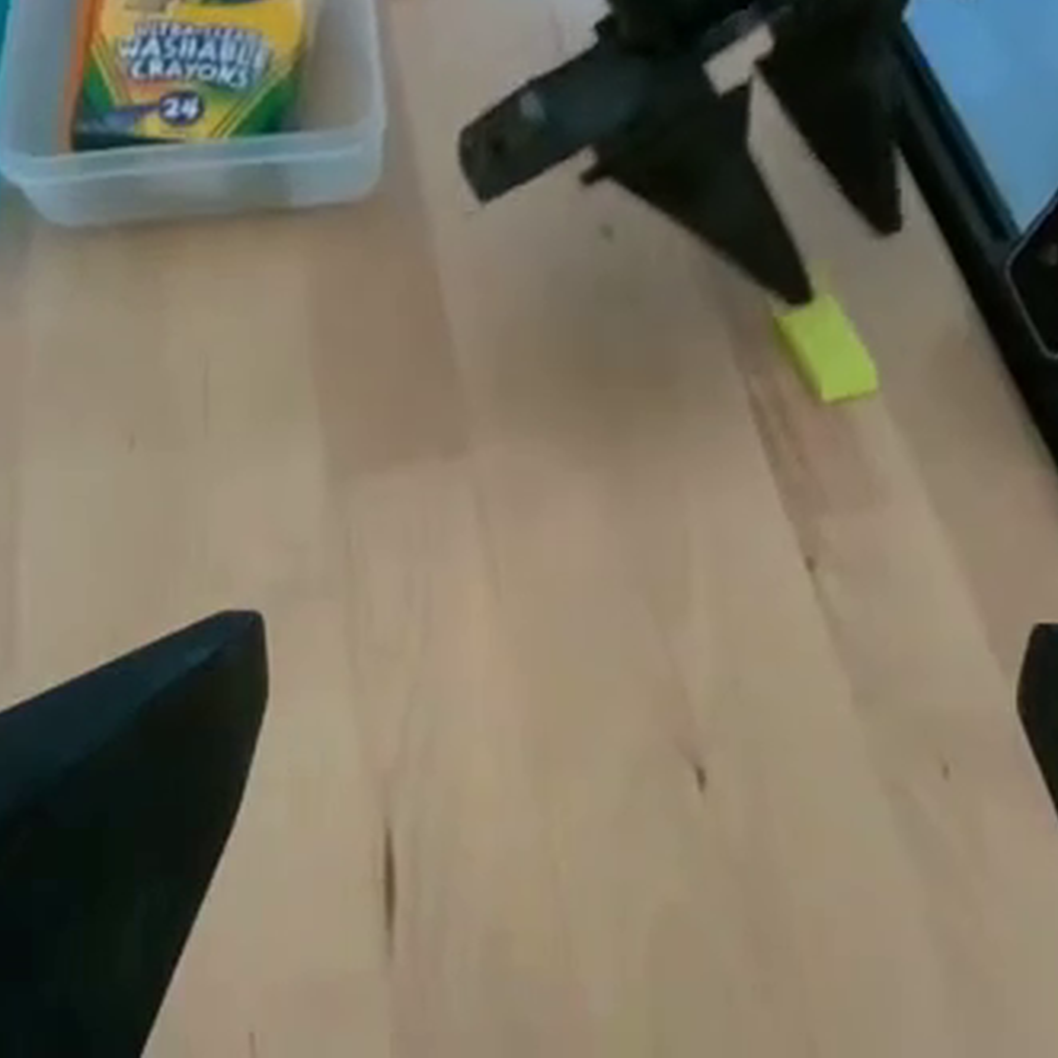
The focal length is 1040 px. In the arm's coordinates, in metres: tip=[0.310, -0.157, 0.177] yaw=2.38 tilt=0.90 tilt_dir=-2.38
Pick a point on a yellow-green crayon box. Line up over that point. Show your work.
Yellow-green crayon box: pixel (206, 23)
Going straight down, the gripper lands at: (556, 942)
Offset right in the picture ≈ -0.127 m
Offset up in the picture ≈ 0.297 m
Picture right, in the arm's axes = (cos(yaw), sin(yaw)) = (cos(2.38), sin(2.38)) = (-0.724, 0.690)
Picture up, in the arm's axes = (-sin(yaw), cos(yaw)) = (-0.690, -0.724)
Move = offset right * picture right + offset up * picture up = -0.127 * (-0.724, 0.690) + 0.297 * (-0.690, -0.724) = (-0.113, -0.303) m
Target = tip + move = (0.310, -0.157) + (-0.113, -0.303) = (0.197, -0.460) m
Distance to move = sqrt((-0.113)^2 + (-0.303)^2) = 0.323 m
Lined up already (within 0.02 m)? 0.323 >= 0.02, so no
